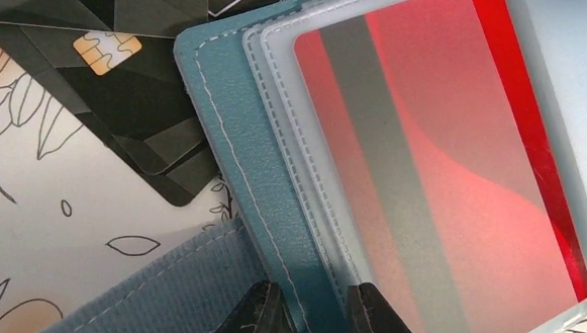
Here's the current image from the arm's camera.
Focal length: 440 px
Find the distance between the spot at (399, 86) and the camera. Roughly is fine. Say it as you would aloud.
Ninety-five millimetres.
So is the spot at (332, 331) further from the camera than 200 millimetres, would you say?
No.
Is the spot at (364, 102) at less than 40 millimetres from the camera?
No.
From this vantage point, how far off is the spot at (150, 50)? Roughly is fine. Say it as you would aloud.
Ninety-three millimetres.
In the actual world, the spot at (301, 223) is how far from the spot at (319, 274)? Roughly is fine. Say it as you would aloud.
Twelve millimetres.
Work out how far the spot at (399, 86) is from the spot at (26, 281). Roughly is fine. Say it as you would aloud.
Eighty-five millimetres.
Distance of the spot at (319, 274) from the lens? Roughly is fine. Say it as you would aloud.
Ninety-six millimetres.
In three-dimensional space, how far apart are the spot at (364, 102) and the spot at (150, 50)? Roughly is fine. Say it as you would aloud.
Forty-seven millimetres.
